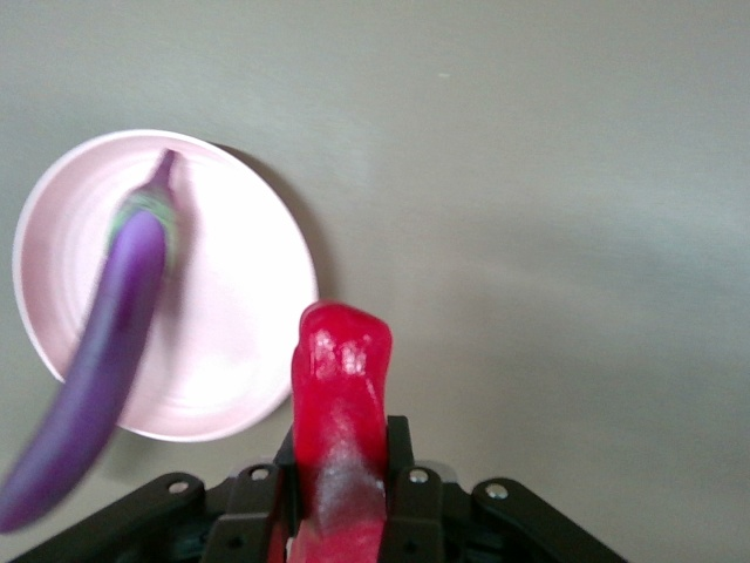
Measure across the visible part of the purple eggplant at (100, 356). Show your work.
Physical size ≈ 21.3 cm
Endpoints: (30, 524), (171, 191)
Size in pixels = √((171 − 30)² + (524 − 191)²) = 362 px
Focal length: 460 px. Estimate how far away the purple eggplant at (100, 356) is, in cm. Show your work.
Distance from the camera = focal length × physical size ÷ size in pixels = 460 × 21.3 ÷ 362 = 27.1 cm
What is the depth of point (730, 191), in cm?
25.1
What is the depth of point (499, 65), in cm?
25.4
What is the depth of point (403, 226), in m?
0.277
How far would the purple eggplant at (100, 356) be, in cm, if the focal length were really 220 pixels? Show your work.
Distance from the camera = focal length × physical size ÷ size in pixels = 220 × 21.3 ÷ 362 = 12.9 cm
